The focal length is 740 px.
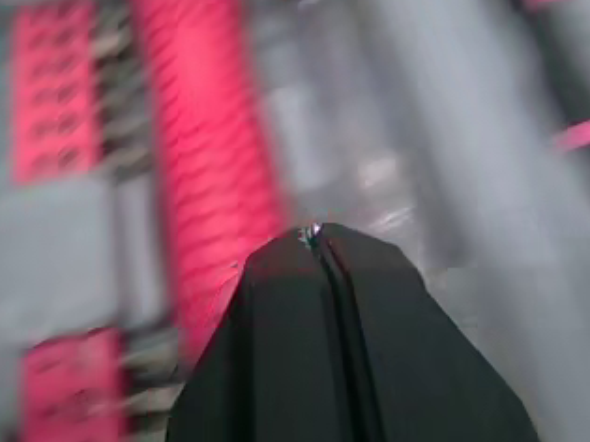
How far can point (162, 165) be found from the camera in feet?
0.452

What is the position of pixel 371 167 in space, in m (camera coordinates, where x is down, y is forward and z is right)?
(-0.010, 0.140, 0.014)

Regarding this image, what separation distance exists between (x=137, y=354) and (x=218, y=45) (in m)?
0.064

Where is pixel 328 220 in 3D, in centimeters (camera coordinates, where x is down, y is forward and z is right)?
(0.0, 13.6, 0.6)

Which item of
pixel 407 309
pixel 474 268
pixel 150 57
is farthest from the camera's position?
pixel 150 57

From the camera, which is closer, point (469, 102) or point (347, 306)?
point (347, 306)

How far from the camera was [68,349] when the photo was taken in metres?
0.121

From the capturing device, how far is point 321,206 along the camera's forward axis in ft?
0.450

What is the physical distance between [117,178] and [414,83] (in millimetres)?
61

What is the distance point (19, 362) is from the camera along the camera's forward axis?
0.394ft

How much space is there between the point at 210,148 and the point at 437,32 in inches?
2.10

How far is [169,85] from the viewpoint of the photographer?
0.144m

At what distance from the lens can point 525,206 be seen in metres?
0.131

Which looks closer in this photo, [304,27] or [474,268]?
[474,268]

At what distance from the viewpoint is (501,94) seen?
0.144 meters

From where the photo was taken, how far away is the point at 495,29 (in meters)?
0.153

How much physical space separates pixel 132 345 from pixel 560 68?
0.319 ft

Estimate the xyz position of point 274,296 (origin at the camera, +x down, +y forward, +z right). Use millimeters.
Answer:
(7, 74, -2)

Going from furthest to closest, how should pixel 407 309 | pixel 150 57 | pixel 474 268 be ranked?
pixel 150 57
pixel 474 268
pixel 407 309

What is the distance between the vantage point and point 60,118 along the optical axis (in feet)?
0.468

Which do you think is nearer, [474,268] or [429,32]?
[474,268]
